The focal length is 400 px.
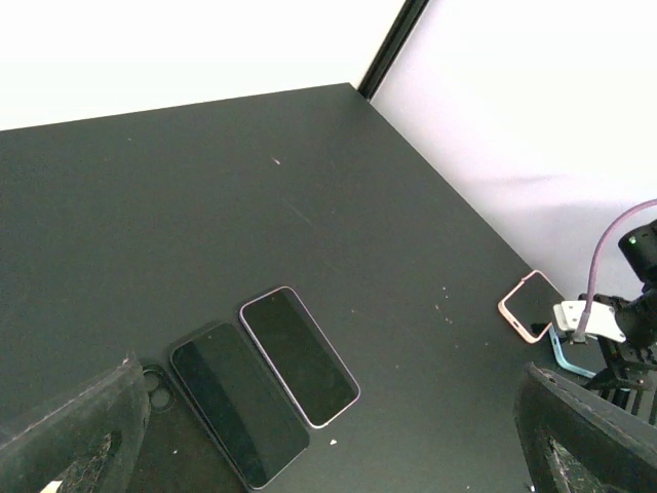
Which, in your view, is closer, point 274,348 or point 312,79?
point 274,348

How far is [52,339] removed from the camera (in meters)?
0.341

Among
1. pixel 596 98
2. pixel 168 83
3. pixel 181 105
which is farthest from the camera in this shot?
pixel 596 98

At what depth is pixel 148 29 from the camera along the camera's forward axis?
457mm

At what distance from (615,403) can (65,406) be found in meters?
0.744

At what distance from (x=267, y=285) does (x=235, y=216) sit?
0.100 m

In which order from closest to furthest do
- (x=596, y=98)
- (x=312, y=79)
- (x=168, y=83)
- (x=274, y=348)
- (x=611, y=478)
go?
(x=611, y=478) < (x=274, y=348) < (x=168, y=83) < (x=596, y=98) < (x=312, y=79)

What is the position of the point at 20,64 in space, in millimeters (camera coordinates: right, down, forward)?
(-310, -185, 400)

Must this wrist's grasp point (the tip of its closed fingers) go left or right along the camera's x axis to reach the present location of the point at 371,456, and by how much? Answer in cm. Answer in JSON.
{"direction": "right", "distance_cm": 4.0}

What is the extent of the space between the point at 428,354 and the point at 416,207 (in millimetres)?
259

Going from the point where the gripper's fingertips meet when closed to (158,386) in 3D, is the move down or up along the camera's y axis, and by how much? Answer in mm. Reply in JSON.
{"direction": "down", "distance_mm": 88}

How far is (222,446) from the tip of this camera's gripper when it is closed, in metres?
0.300

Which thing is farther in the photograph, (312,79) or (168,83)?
(312,79)

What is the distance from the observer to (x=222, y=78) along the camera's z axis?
590 mm

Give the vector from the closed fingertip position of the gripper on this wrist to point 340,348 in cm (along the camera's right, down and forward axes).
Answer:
(1.1, 7.9, 35.9)

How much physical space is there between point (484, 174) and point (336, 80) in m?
0.339

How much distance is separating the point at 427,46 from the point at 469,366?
583mm

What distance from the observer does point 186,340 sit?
0.389 metres

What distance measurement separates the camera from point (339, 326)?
471mm

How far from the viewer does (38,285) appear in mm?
360

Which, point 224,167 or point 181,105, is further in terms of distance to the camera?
point 181,105

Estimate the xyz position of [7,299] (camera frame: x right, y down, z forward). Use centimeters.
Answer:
(-27.8, 4.3, 34.4)

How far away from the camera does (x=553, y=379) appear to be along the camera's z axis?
0.083 metres

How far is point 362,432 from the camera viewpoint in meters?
0.410

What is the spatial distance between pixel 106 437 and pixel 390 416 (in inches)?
15.61

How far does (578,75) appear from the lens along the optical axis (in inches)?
24.38

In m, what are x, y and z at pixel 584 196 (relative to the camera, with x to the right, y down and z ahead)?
(0.429, -0.088, 0.675)
